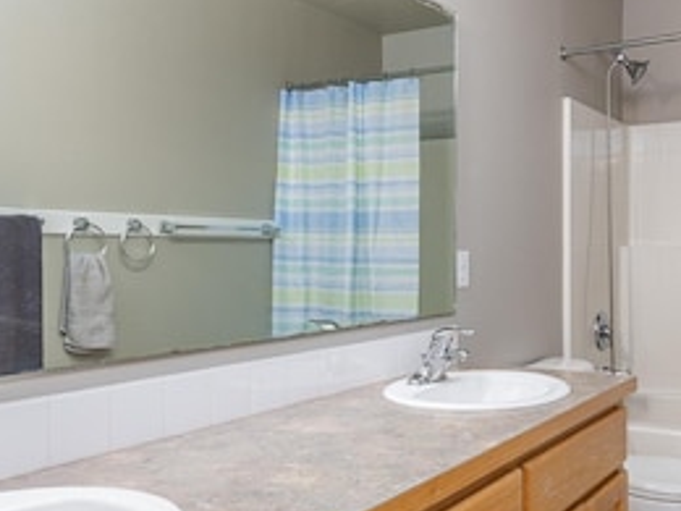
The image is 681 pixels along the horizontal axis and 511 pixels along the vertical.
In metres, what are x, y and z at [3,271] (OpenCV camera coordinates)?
(-0.49, 0.02, 1.22)

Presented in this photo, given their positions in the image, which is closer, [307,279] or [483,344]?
[307,279]

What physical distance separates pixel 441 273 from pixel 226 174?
0.80 meters

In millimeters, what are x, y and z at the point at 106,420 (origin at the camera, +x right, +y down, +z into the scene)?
(-369, 267, 1305)

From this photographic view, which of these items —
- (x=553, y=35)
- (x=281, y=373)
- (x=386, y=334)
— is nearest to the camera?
(x=281, y=373)

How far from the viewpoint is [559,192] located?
9.27ft

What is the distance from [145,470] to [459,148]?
1362 millimetres

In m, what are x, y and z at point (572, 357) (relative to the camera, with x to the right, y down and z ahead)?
(0.90, 0.39, 2.86)

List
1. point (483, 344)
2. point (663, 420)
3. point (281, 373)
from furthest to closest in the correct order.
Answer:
1. point (663, 420)
2. point (483, 344)
3. point (281, 373)

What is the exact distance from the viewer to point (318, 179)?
1.77 metres

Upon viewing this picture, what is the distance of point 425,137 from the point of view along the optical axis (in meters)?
2.11

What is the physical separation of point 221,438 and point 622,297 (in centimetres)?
256

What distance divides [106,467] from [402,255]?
102 centimetres

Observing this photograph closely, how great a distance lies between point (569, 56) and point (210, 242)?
1.89 meters

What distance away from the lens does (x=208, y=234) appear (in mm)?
1531

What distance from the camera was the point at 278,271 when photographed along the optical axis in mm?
1663

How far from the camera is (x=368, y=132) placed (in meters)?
1.94

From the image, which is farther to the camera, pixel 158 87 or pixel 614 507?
pixel 614 507

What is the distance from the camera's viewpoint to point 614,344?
3312 mm

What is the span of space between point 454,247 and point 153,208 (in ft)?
3.30

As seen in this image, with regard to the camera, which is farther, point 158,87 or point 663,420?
point 663,420

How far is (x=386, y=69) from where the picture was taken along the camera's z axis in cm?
199

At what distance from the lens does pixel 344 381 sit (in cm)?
180
